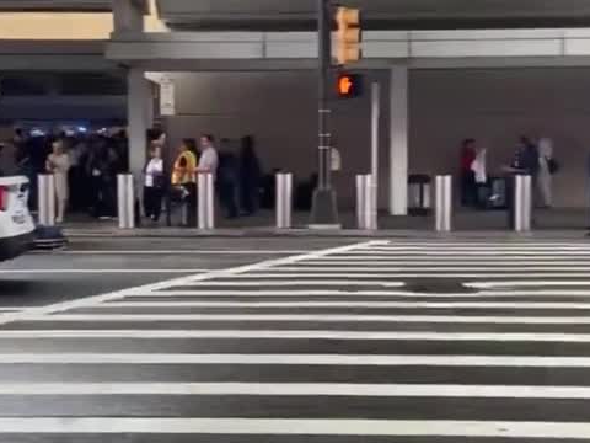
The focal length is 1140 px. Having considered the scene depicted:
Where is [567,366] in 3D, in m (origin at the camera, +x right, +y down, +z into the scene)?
(2.12, 1.12, 8.91)

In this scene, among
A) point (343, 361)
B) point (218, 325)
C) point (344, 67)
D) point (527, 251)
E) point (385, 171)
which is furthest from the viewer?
point (385, 171)

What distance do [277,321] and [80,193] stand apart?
15811 mm

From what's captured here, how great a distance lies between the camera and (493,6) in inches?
1087

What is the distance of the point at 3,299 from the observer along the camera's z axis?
1283 cm

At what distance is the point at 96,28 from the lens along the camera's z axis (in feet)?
97.7

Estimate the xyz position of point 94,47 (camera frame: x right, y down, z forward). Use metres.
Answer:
(-5.07, -4.39, 28.64)

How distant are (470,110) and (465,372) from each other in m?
21.8

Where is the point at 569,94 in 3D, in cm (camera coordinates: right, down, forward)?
(712, -330, 2970)

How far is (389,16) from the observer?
92.9 ft

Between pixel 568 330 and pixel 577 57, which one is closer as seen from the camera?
pixel 568 330

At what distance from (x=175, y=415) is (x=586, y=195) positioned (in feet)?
79.3

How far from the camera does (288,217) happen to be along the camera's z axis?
2296 centimetres

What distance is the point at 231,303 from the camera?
1246 centimetres

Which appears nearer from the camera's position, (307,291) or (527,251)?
(307,291)

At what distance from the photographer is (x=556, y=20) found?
94.0 feet

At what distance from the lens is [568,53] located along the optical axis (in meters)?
24.8

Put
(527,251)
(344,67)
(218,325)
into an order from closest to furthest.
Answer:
(218,325)
(527,251)
(344,67)

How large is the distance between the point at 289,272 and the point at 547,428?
892cm

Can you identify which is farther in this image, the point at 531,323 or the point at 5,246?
the point at 5,246

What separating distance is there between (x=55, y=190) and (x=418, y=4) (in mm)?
9870

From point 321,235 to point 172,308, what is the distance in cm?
1001

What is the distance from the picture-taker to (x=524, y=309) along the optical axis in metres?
12.1
